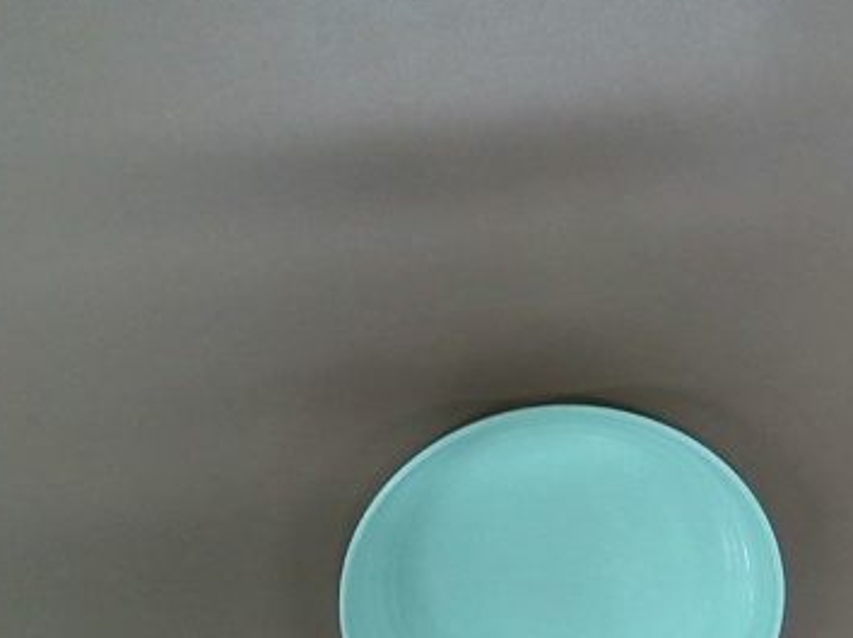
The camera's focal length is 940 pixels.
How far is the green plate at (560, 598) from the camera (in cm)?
41.8
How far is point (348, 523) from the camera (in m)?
0.423
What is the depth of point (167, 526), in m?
0.419
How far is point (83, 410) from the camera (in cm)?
40.2
